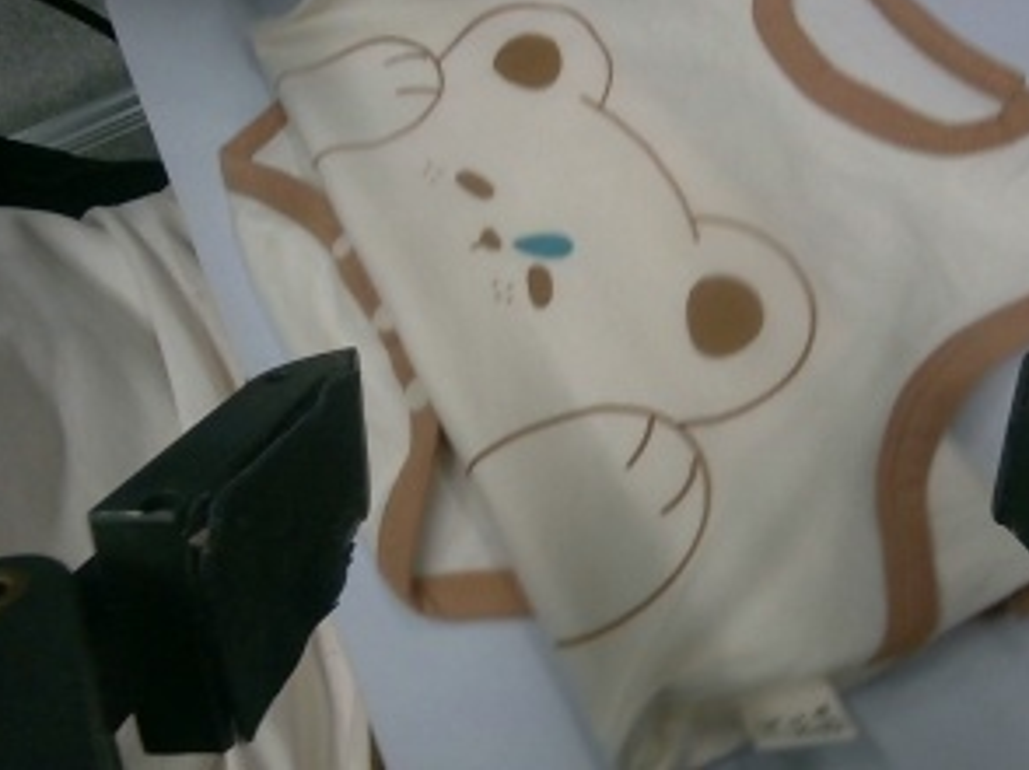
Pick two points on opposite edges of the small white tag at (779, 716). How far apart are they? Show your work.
Actual size: about 2.1 cm
Edges: (743, 722), (844, 708)
Size in the image = sqrt((844 - 743)^2 + (722 - 708)^2) = 102 px
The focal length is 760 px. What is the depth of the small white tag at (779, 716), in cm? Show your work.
Depth = focal length * actual size / size in the image = 760 * 2.1 / 102 = 15.6 cm
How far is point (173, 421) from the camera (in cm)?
23.6
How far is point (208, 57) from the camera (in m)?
0.275
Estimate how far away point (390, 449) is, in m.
0.194
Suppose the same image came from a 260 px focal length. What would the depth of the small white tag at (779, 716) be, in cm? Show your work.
Depth = focal length * actual size / size in the image = 260 * 2.1 / 102 = 5.4 cm
